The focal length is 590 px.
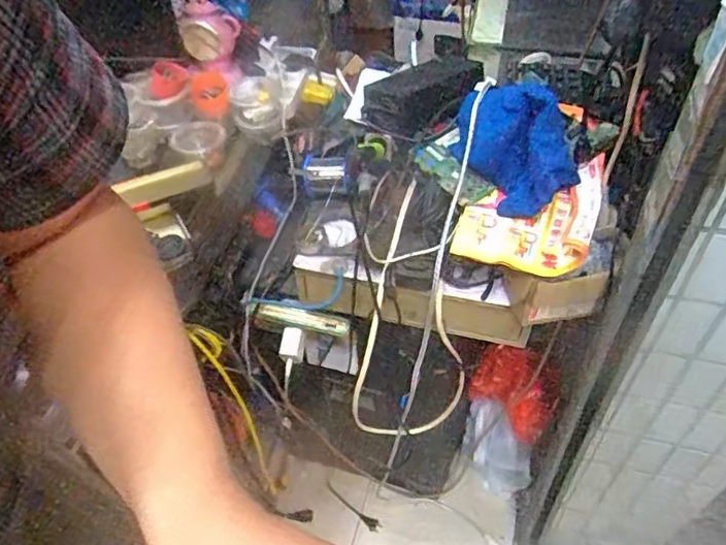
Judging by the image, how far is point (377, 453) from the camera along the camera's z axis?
1139 mm

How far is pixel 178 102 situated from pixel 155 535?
0.782 metres

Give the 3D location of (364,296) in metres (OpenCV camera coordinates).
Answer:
(0.003, 0.035, 0.840)

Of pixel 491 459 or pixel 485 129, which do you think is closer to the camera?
pixel 485 129

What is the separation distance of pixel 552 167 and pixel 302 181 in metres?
0.365

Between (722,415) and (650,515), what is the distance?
0.374 metres

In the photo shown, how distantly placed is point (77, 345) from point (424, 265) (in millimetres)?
496

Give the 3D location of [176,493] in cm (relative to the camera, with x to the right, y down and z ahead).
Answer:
(-8.5, 10.1, 27.4)

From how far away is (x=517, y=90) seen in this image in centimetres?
71.4

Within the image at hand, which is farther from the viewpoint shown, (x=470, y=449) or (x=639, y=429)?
(x=470, y=449)

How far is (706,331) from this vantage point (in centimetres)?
64.5

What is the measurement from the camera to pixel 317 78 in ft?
3.373

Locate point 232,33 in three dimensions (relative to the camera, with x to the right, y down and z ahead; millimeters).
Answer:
(-216, -398, 993)

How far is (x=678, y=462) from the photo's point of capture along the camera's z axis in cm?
86.8

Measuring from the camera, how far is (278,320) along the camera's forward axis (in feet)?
2.976

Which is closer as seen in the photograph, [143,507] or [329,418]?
[143,507]

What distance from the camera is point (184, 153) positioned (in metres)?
0.882

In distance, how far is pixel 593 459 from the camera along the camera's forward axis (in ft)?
3.050

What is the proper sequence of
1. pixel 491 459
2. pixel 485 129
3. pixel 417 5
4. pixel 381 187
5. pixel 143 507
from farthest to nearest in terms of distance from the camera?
pixel 417 5, pixel 491 459, pixel 381 187, pixel 485 129, pixel 143 507

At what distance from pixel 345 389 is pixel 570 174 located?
59.1 centimetres

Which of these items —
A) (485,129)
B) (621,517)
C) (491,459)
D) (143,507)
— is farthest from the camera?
(491,459)

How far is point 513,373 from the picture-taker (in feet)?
3.502

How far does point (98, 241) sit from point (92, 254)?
10 millimetres
